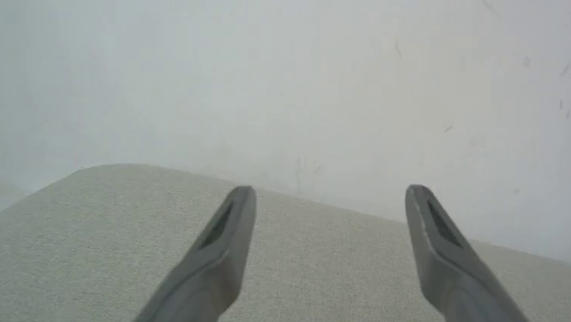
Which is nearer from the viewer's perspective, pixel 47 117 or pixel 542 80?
pixel 542 80

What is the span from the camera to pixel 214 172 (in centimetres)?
72.8

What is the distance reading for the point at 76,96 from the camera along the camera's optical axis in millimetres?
737

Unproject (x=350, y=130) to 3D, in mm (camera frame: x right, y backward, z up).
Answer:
(113, -634, 53)

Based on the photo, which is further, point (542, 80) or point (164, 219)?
point (542, 80)

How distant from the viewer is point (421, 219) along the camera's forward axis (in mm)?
86

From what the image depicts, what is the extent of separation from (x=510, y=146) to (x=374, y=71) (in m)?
0.263

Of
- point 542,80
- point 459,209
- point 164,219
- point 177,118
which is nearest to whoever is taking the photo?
point 164,219

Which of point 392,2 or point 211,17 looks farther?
point 211,17

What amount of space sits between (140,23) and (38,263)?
0.436 m

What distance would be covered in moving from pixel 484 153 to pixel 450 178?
0.237 feet

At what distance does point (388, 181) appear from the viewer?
649 mm

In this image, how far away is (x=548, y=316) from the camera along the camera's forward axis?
0.341 metres

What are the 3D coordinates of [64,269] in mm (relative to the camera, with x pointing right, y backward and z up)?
(-190, -349, -94)

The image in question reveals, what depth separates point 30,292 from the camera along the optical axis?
322mm

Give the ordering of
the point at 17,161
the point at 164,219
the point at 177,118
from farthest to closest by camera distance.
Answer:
the point at 17,161 → the point at 177,118 → the point at 164,219

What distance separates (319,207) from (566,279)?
0.332 metres

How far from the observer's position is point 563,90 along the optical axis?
0.525 meters

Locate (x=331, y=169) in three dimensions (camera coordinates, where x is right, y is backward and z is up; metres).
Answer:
(0.084, -0.670, -0.015)

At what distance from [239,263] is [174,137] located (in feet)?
2.186

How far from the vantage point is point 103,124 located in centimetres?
74.7

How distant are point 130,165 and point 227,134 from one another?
0.180 metres

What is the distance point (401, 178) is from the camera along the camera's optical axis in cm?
63.9
